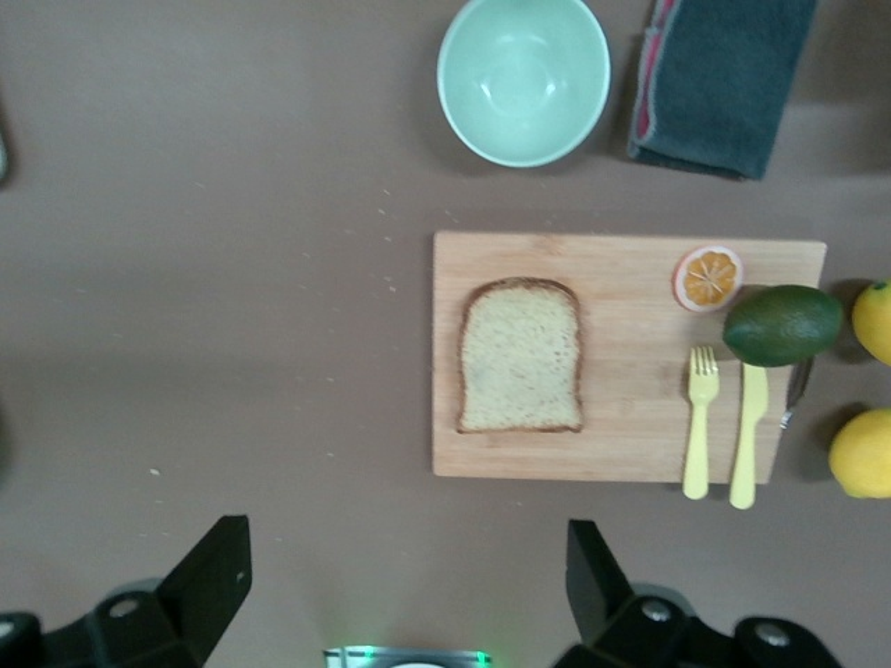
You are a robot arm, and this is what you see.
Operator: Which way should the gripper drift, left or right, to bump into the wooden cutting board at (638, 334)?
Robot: right
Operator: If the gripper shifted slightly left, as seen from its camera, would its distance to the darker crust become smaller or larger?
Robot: larger
